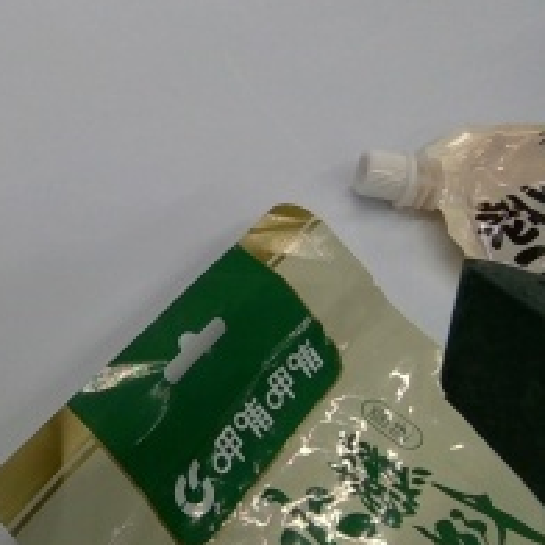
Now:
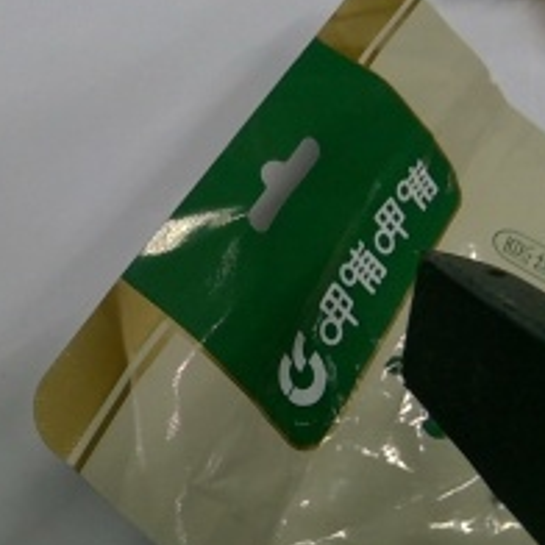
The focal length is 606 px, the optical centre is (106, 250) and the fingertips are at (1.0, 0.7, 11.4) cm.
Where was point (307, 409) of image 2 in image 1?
[195, 519]
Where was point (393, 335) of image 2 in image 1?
[272, 471]
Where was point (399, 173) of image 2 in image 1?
[290, 348]
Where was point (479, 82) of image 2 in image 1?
[363, 285]
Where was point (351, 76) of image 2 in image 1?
[258, 275]
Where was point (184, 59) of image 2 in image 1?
[153, 243]
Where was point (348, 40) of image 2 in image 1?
[261, 247]
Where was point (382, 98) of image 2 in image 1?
[281, 293]
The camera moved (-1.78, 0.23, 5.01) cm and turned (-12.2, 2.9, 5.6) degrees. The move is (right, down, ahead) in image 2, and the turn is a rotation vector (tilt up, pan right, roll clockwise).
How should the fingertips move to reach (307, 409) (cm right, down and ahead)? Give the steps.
Same point in image 1: (195, 519)
Lens distortion: small
Without the rotation = (195, 519) rotated by (12.2, -2.9, -5.6) degrees = (177, 367)
Disparity in x = 177 - 307 = -130 px
Pixels from centre = 177 - 106 = 71 px
Depth = (focal length × move right - pixels from centre × move ahead) / disparity = (606 × (-1.78) - 71 × 5.01) / (-130) = (-1078.68 - 355.71) / (-130) = -1434.39 / (-130) = 11.0 cm
Right of the camera = (x - centre x) × depth / focal length = (307 - 106) × 11.0 / 606 = 3.6 cm
Down from the camera = (y - centre y) × depth / focal length = (409 - 250) × 11.0 / 606 = 2.9 cm
From the fingertips = (right, down, depth) - fingertips = (3.6, 2.9, 11.0) - (1.0, 0.7, 11.4) = (2.6, 2.2, -0.4) cm
Between the fingers? no
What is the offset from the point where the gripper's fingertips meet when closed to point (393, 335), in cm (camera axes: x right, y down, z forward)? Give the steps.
Same point in image 1: (272, 471)
Lens distortion: small
Without the rotation = (272, 471) rotated by (12.2, -2.9, -5.6) degrees = (246, 317)
Disparity in x = 246 - 393 = -147 px
Pixels from centre = 246 - 106 = 140 px
Depth = (focal length × move right - pixels from centre × move ahead) / disparity = (606 × (-1.78) - 140 × 5.01) / (-147) = (-1078.68 - 701.4) / (-147) = -1780.08 / (-147) = 12.1 cm
Right of the camera = (x - centre x) × depth / focal length = (393 - 106) × 12.1 / 606 = 5.7 cm
Down from the camera = (y - centre y) × depth / focal length = (335 - 250) × 12.1 / 606 = 1.7 cm
From the fingertips = (right, down, depth) - fingertips = (5.7, 1.7, 12.1) - (1.0, 0.7, 11.4) = (4.7, 1.0, 0.7) cm
Between the fingers? maybe
